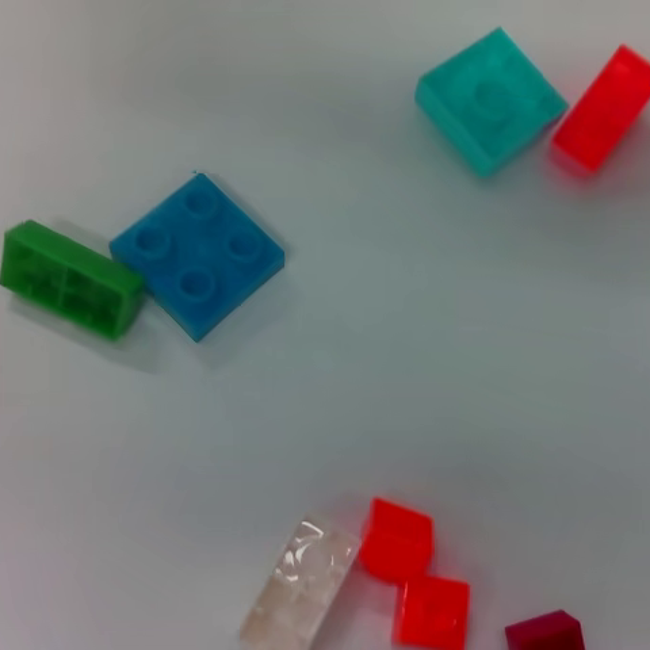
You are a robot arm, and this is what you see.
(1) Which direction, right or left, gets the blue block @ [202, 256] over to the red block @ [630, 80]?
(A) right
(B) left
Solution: (A)
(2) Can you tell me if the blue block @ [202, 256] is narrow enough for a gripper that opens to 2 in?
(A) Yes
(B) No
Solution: (A)
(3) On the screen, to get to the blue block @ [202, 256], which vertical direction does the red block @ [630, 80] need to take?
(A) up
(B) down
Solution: (B)
